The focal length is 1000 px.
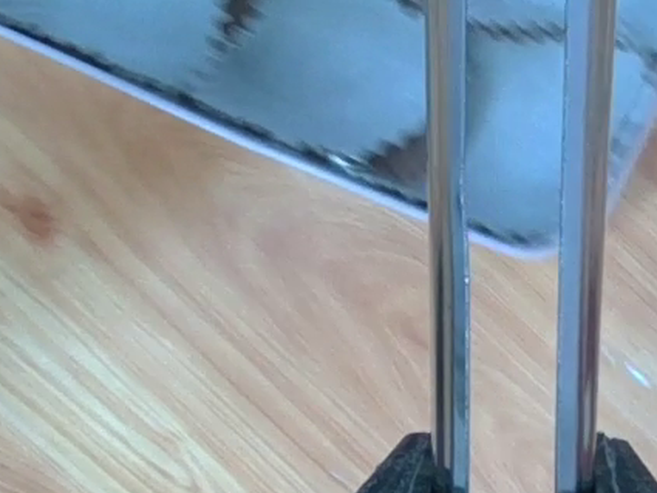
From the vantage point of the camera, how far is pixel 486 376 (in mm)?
317

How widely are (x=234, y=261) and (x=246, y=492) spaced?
7.8cm

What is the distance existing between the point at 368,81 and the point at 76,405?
0.150 metres

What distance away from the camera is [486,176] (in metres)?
0.293

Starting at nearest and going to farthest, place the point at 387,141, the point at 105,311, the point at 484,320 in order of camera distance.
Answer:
the point at 387,141 → the point at 484,320 → the point at 105,311

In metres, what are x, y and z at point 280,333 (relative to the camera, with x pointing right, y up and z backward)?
(-0.014, -0.028, -0.330)

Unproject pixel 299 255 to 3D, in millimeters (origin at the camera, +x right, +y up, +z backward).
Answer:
(-8, -3, -324)

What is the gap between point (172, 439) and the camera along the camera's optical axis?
34.3 cm

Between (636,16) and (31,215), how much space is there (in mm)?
199

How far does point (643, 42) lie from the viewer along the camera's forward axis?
0.264 meters

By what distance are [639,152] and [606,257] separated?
1.32 inches

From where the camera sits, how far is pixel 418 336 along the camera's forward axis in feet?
1.049

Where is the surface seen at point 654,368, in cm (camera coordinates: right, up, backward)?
(10.4, -3.8, -30.4)

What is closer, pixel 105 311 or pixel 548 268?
pixel 548 268

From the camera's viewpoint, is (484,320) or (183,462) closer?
(484,320)

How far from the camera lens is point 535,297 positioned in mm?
310

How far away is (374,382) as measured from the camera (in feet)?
1.066

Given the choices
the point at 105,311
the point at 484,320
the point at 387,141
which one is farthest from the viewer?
the point at 105,311

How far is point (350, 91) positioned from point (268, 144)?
0.030 meters

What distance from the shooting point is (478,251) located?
31.1 cm

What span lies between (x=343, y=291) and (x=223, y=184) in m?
0.050

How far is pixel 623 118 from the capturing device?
0.273 m
